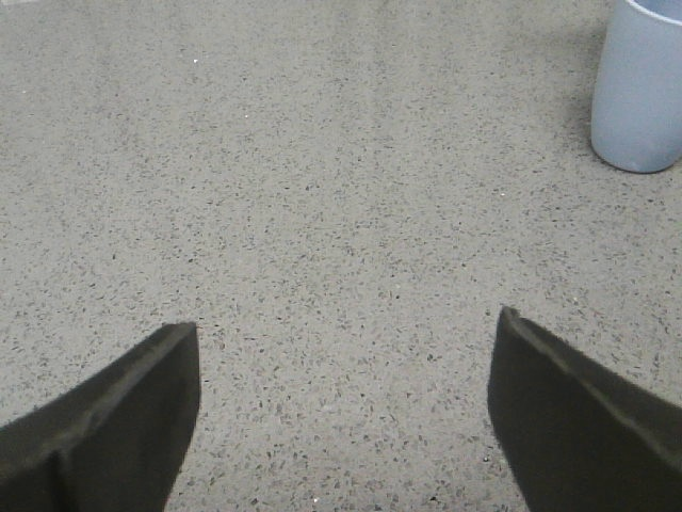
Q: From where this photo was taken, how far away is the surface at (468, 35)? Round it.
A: Approximately 18 in
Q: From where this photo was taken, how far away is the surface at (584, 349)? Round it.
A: Approximately 10 in
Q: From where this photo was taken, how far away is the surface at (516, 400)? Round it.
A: Approximately 4 in
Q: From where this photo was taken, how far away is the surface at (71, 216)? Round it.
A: Approximately 14 in
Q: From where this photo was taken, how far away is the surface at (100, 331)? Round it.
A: Approximately 11 in
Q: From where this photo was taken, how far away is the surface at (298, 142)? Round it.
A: Approximately 15 in
